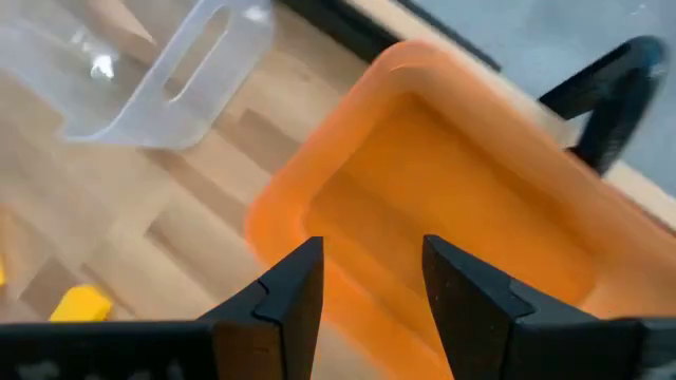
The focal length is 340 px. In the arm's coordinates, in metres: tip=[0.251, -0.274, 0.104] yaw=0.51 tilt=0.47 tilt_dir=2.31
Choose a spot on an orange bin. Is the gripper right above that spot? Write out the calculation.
Orange bin: pixel (426, 159)
Where the gripper would land: (381, 236)
Offset right in the picture ≈ 0.030 m
Offset up in the picture ≈ 0.050 m
Picture right, in the arm's axes = (cos(yaw), sin(yaw)) = (cos(0.51), sin(0.51)) = (0.873, 0.488)
Picture up, in the arm's axes = (-sin(yaw), cos(yaw)) = (-0.488, 0.873)
Move = offset right · picture right + offset up · picture up = 0.030 · (0.873, 0.488) + 0.050 · (-0.488, 0.873) = (0.002, 0.058) m
Goal = tip + move = (0.251, -0.274) + (0.002, 0.058) = (0.253, -0.216) m
Distance to move = √(0.002² + 0.058²) = 0.058 m
Lined up (within 0.02 m)? 0.058 ≥ 0.02, so no
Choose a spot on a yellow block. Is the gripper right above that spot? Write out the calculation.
Yellow block: pixel (86, 306)
Where the gripper would land: (381, 236)
Offset right in the picture ≈ -0.196 m
Offset up in the picture ≈ -0.047 m
Picture right, in the arm's axes = (cos(yaw), sin(yaw)) = (cos(0.51), sin(0.51)) = (0.873, 0.488)
Picture up, in the arm's axes = (-sin(yaw), cos(yaw)) = (-0.488, 0.873)
Move = offset right · picture right + offset up · picture up = -0.196 · (0.873, 0.488) + (-0.047) · (-0.488, 0.873) = (-0.148, -0.137) m
Goal = tip + move = (0.251, -0.274) + (-0.148, -0.137) = (0.103, -0.411) m
Distance to move = √((-0.148)² + (-0.137)²) = 0.202 m
Lined up (within 0.02 m)? 0.202 ≥ 0.02, so no
